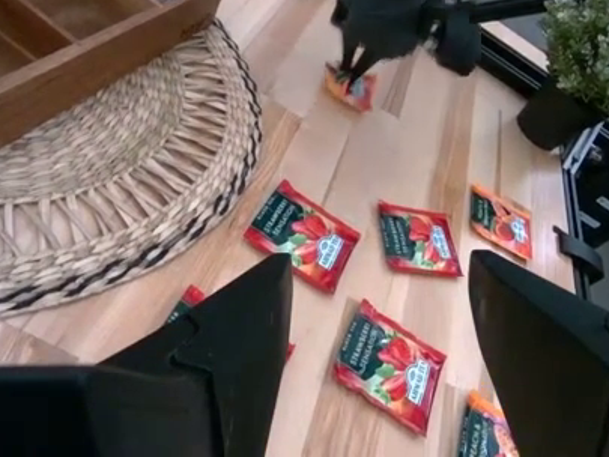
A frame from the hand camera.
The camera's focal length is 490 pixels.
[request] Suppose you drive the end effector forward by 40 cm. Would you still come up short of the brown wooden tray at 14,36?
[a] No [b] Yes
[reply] [a] No
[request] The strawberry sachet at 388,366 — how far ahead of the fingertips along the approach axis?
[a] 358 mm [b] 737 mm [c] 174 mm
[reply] [c] 174 mm
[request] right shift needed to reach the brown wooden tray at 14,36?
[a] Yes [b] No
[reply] [b] No
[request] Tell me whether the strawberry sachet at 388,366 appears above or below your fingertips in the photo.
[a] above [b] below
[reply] [b] below
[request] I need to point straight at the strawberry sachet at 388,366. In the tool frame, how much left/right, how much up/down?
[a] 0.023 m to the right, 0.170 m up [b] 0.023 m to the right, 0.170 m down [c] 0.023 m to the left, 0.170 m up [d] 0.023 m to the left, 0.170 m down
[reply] [b] 0.023 m to the right, 0.170 m down
